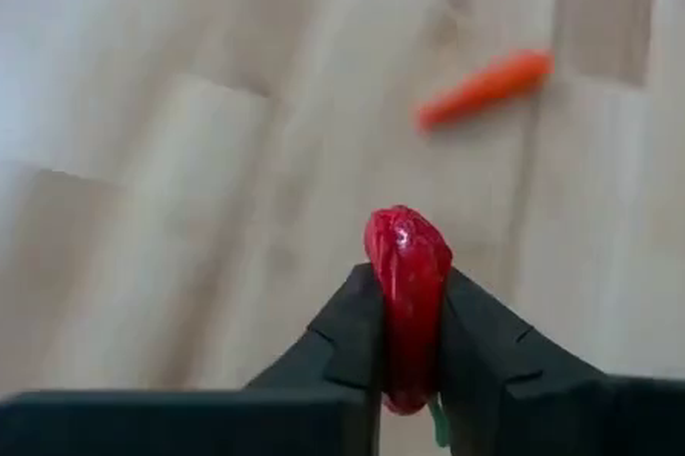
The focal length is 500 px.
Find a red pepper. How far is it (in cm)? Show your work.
Pixel: (408, 250)
Edge pixels: (402, 206), (427, 399)
Apparent size = √((427 - 402)² + (399 - 206)²) = 195 px
Real size ≈ 3.7 cm
Depth = focal length × real size / apparent size = 500 × 3.7 / 195 = 9.5 cm
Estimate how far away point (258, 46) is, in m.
0.198
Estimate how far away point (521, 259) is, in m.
0.176
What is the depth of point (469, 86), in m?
0.191
